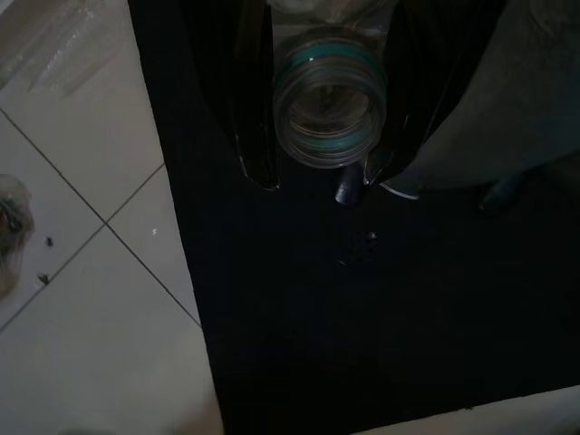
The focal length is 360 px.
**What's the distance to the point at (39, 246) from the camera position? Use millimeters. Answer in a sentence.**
The point at (39, 246) has a depth from the camera of 722 mm.

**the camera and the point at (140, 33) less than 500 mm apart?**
no

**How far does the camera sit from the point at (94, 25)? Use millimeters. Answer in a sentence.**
Measured from the camera, the point at (94, 25) is 683 mm away.

